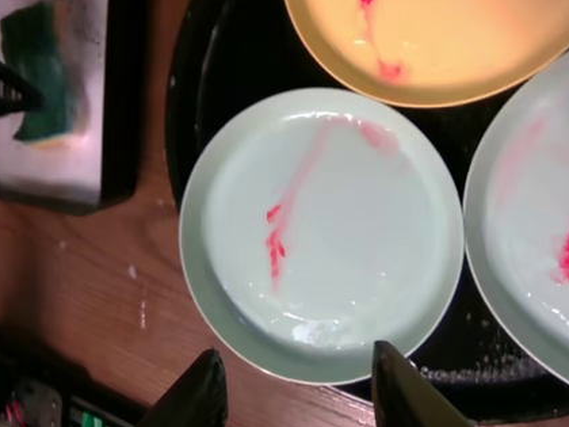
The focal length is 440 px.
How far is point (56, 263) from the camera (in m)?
0.427
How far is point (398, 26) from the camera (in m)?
0.262
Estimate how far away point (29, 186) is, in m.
0.407
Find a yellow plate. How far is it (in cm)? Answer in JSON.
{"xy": [472, 31], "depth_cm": 24.5}
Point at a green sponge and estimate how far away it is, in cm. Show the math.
Pixel: (29, 39)
Edges: (30, 7), (48, 139)
Size in the image = √((48 − 30)² + (139 − 7)²) = 133 px
True size ≈ 11.7 cm
Distance from the camera = focal length × true size / size in the image = 440 × 11.7 / 133 = 38.7 cm
